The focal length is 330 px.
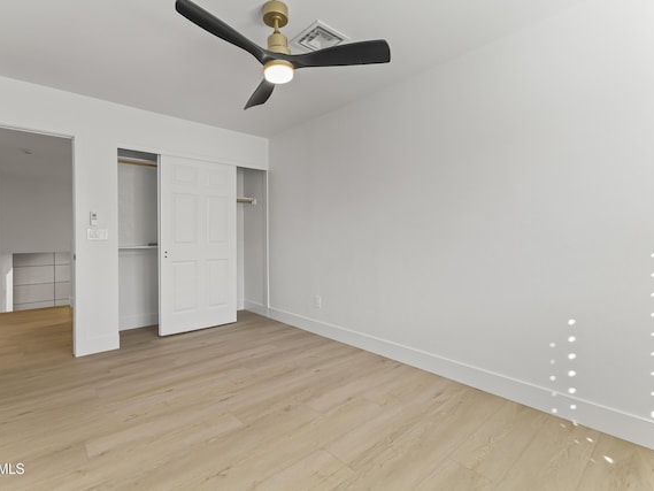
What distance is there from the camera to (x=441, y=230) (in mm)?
2796

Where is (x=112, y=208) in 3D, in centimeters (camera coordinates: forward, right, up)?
(330, -220, 38)

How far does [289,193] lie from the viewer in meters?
4.32

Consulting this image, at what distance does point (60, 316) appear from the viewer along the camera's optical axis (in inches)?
180

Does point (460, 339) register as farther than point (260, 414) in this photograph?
Yes

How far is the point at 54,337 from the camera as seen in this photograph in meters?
3.64

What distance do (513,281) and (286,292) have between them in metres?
2.69

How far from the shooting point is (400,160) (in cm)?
307

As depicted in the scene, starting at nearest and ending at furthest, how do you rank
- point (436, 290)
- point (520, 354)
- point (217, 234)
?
1. point (520, 354)
2. point (436, 290)
3. point (217, 234)

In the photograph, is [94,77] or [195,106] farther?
[195,106]

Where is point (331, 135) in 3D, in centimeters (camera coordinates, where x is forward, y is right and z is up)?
(371, 4, 122)

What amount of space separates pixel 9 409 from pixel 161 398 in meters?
0.94

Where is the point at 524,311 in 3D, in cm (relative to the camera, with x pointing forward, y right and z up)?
(236, 135, -45)

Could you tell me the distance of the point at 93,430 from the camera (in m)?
1.90

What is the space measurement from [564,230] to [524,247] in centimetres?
25

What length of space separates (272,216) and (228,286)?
1116 millimetres

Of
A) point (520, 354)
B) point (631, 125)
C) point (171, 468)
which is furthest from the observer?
point (520, 354)

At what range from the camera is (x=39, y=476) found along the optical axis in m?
1.52

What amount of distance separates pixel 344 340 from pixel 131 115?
10.8 ft

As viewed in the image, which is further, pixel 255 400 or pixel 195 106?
pixel 195 106

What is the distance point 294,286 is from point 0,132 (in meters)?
4.11

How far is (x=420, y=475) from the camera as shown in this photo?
64.6 inches

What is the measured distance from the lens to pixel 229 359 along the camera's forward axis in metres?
3.07
